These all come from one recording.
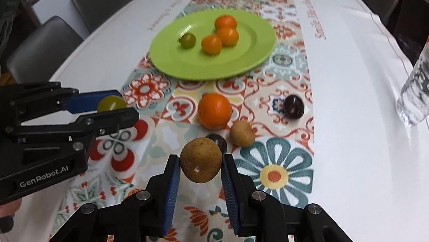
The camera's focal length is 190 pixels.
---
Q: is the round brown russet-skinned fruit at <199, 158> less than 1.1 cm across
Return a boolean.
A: false
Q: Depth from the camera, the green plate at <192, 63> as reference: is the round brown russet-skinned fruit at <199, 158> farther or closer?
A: closer
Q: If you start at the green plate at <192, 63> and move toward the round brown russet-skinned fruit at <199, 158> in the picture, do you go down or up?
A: down
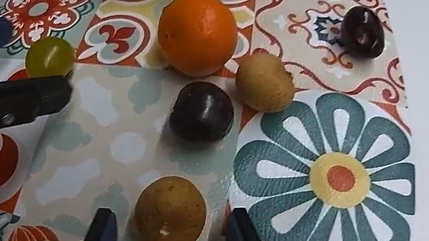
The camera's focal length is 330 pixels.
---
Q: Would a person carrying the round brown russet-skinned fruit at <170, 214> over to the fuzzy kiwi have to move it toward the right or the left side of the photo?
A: right
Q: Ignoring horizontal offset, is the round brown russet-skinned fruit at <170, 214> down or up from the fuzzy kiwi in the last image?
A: down
